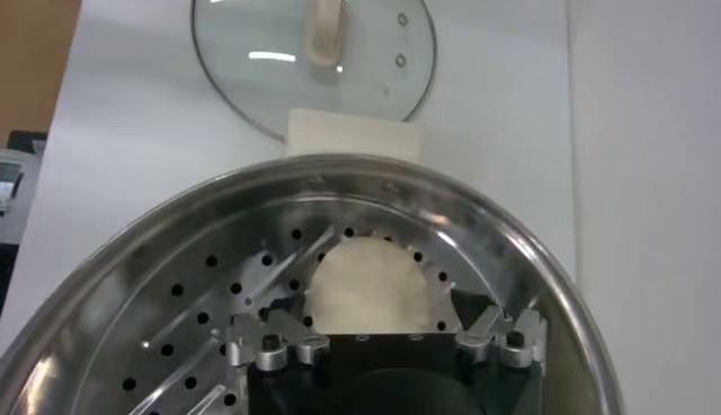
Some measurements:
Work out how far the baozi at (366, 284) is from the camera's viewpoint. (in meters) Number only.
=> 0.250
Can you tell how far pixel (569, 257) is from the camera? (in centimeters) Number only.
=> 45.8
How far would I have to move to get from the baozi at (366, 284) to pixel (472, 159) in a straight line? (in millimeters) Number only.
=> 264
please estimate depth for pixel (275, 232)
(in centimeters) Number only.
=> 25.4
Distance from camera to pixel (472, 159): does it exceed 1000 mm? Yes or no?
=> no
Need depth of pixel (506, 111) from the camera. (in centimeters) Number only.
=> 47.4
